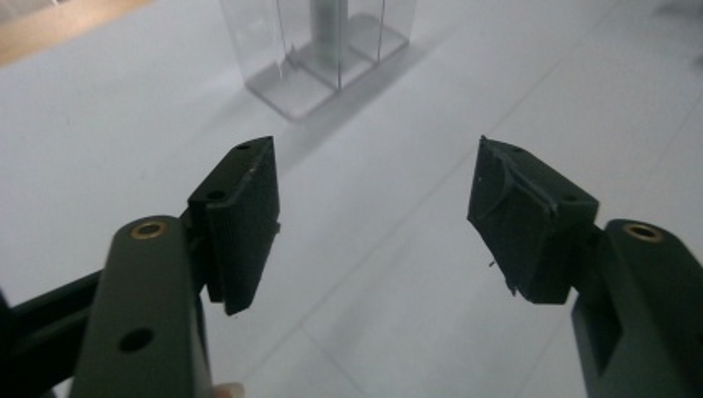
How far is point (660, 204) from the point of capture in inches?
8.36

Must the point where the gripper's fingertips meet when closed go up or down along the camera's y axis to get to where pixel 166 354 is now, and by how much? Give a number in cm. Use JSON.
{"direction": "down", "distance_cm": 2.6}

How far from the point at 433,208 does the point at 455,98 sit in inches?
3.70

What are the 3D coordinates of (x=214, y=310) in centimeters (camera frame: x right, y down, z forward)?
(-6.8, 5.6, 17.9)

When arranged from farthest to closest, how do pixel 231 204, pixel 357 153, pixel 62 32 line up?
pixel 62 32, pixel 357 153, pixel 231 204

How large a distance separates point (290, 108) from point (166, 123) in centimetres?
8.4

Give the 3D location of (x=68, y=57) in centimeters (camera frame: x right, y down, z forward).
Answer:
(-22.1, -11.1, 27.9)

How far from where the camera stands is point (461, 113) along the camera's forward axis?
25.1cm

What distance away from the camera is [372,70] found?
275 millimetres

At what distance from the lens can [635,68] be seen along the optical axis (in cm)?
27.8

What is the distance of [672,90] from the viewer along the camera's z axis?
0.27m

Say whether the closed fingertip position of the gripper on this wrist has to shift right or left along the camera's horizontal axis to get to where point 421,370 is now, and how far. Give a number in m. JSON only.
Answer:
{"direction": "right", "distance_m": 0.028}

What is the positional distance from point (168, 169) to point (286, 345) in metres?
0.13

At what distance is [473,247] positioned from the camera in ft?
0.65

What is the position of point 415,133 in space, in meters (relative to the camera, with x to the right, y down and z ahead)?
(0.043, -0.044, 0.242)

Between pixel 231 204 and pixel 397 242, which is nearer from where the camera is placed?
pixel 231 204

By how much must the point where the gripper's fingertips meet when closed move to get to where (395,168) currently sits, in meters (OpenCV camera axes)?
(0.023, -0.015, 0.119)

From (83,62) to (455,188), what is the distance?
11.56 inches

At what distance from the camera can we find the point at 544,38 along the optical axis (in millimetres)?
297

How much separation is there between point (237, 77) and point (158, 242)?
22.6 centimetres

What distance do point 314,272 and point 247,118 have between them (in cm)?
12.2

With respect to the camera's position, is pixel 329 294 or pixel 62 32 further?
pixel 62 32

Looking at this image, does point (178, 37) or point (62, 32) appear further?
point (62, 32)

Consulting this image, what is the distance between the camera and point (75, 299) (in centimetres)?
6.9

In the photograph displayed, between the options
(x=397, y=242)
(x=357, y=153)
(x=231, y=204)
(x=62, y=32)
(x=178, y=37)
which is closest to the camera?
(x=231, y=204)

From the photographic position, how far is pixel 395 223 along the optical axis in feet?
0.68

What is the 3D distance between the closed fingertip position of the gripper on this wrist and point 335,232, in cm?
9.9
